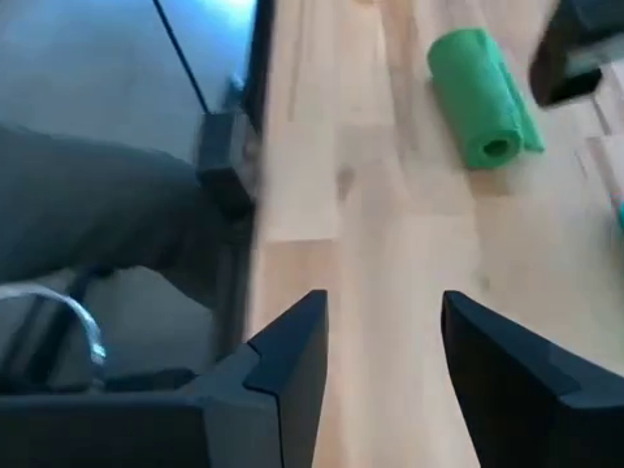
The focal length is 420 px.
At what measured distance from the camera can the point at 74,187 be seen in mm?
475

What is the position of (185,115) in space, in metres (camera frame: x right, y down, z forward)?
(-0.404, -0.383, 1.391)

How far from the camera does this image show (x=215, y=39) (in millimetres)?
1556

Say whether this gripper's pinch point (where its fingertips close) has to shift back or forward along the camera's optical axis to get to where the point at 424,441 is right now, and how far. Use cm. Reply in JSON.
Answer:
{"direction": "forward", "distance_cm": 9.4}

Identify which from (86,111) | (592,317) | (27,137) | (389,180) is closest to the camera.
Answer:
(592,317)

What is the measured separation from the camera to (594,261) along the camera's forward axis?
23.4 centimetres

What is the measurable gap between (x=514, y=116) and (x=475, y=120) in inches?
0.94

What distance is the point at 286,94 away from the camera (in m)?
0.33

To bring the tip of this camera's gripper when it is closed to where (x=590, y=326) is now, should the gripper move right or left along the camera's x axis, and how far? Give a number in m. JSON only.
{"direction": "right", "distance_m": 0.133}

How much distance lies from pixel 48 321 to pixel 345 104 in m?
1.06

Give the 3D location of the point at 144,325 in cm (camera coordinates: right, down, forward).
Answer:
(-40.9, 22.6, 107.2)

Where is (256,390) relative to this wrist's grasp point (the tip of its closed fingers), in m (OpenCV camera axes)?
(-0.028, 0.003, -0.048)

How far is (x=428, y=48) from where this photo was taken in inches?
13.36

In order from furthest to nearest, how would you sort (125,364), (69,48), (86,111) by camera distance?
(69,48), (86,111), (125,364)

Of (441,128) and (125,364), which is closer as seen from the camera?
(441,128)

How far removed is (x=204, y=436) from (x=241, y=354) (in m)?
0.04

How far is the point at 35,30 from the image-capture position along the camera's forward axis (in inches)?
67.12

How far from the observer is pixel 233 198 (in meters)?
0.26

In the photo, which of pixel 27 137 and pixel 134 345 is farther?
pixel 134 345

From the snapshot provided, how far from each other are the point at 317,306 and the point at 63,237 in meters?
0.47

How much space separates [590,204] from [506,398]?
0.24 metres

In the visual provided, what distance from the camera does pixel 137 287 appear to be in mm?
1124

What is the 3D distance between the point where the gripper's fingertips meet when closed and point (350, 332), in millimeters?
130

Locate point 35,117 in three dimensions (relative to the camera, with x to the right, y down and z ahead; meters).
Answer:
(-0.913, -0.386, 1.469)

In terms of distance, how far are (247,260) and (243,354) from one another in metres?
0.19

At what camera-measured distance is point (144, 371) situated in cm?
101.3

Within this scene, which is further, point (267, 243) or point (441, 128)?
point (441, 128)
